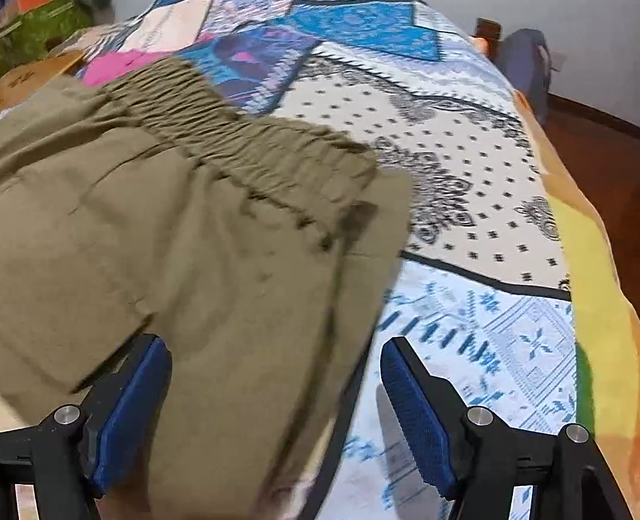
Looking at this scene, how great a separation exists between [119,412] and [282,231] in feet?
0.345

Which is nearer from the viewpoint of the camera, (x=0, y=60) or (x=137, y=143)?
(x=137, y=143)

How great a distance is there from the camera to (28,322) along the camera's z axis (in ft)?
0.333

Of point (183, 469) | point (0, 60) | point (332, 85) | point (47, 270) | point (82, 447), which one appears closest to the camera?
point (82, 447)

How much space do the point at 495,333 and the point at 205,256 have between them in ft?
0.489

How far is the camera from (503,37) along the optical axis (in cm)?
124.5

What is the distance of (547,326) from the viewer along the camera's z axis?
0.583ft

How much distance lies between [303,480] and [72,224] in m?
0.140

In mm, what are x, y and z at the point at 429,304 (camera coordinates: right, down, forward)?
(55, 22, 177)

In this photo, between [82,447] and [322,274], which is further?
[322,274]

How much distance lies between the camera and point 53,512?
3.8 cm

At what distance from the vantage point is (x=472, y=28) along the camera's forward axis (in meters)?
1.247

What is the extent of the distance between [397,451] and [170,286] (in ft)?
0.361

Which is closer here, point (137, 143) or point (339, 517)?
point (339, 517)

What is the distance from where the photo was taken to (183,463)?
95 mm

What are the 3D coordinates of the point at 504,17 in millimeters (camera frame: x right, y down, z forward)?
(840, -1024, 1169)

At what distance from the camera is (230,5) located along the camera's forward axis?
0.537 meters

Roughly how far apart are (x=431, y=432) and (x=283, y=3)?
2.362 feet

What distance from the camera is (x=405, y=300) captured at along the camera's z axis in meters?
0.177

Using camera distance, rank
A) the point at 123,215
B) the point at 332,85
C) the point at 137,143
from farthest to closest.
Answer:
the point at 332,85, the point at 137,143, the point at 123,215

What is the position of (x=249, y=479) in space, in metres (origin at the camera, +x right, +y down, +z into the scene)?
(-0.020, 0.069, 0.098)

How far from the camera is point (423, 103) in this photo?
1.052ft

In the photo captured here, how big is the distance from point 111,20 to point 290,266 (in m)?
1.904
